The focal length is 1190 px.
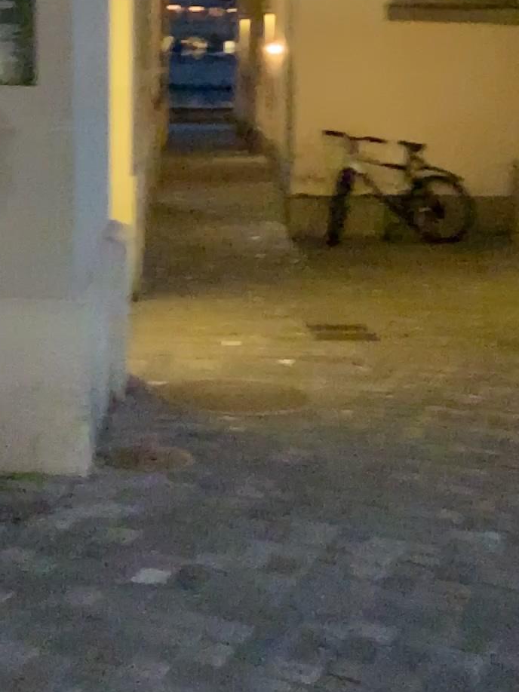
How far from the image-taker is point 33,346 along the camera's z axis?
3700 millimetres

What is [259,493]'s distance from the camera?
3.81 metres

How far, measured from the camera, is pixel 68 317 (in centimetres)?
369

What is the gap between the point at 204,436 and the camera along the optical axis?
4.36 m

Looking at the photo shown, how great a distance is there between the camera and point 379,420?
185 inches

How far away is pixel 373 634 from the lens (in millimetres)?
2892
